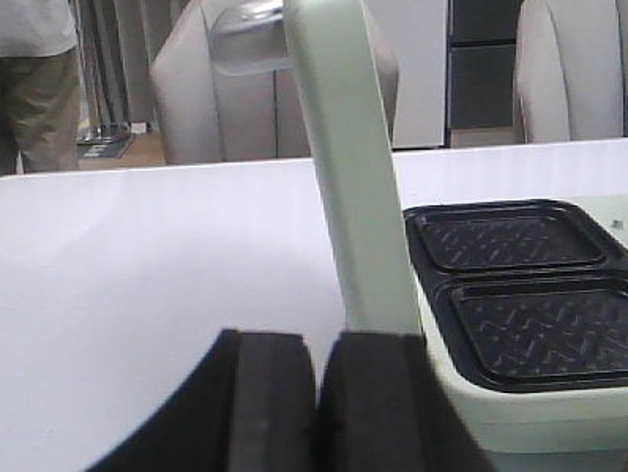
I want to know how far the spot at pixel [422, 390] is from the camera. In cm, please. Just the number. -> 9.9
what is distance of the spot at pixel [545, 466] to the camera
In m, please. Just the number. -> 0.402
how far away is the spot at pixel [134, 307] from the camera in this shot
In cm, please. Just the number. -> 59.9
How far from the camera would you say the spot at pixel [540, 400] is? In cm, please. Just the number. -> 35.7
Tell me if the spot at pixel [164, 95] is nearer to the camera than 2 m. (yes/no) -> Yes.
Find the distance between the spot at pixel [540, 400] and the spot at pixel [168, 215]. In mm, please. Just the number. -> 501
